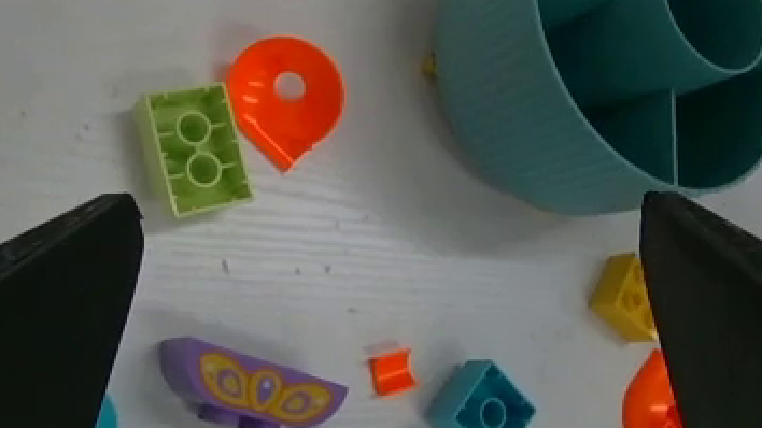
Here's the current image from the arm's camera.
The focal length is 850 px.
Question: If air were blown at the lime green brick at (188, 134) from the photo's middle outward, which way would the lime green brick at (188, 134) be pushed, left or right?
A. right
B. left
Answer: B

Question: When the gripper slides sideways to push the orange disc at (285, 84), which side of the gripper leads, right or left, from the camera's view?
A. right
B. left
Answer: B

